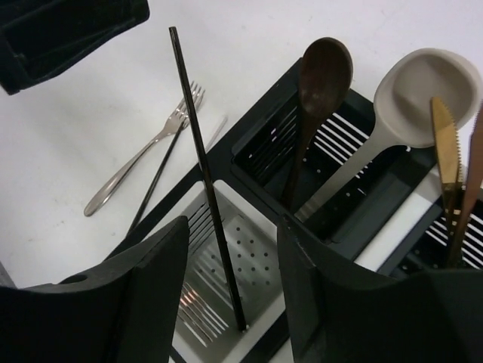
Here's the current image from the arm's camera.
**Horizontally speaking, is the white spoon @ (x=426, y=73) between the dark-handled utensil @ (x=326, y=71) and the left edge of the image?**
no

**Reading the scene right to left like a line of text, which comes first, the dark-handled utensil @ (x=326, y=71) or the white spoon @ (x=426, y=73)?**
the white spoon

